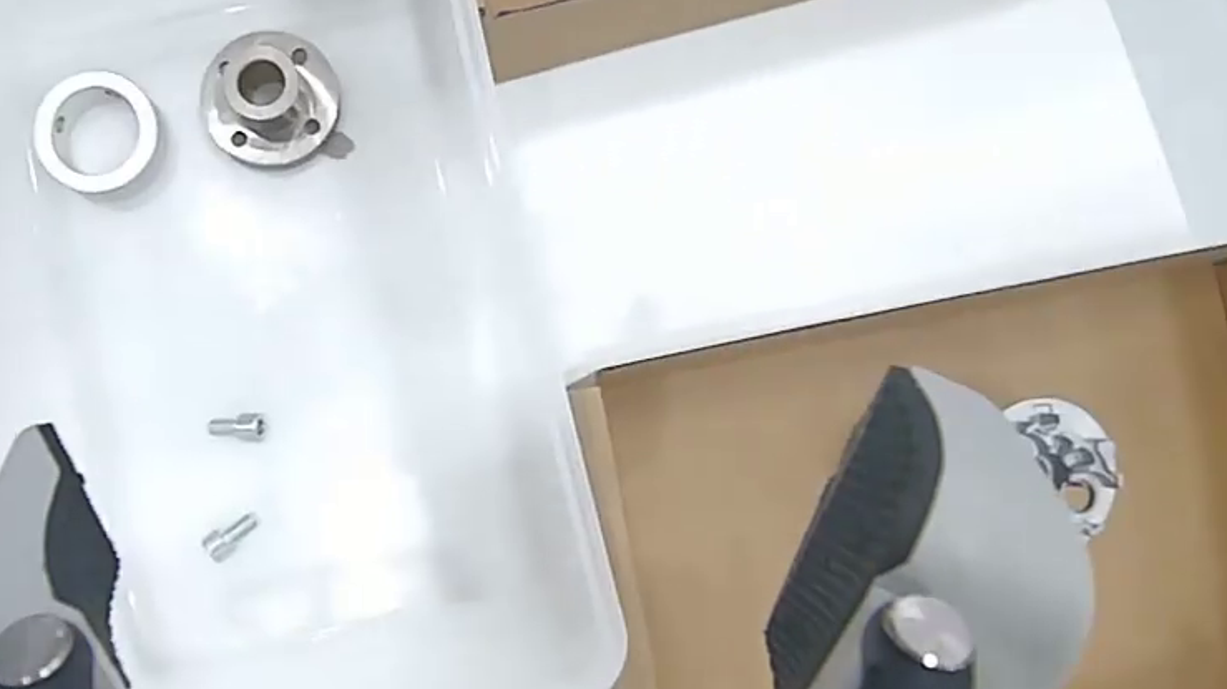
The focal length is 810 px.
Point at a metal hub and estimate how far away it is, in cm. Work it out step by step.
Location: (271, 103)
Edges: (201, 101), (339, 101)
Span in the image = 339 − 201 = 138 px
Real span ≈ 5.6 cm
Depth = focal length × real span ÷ span in the image = 810 × 5.6 ÷ 138 = 32.9 cm
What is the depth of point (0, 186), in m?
0.327
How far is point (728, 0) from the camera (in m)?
0.316
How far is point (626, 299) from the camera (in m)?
0.337
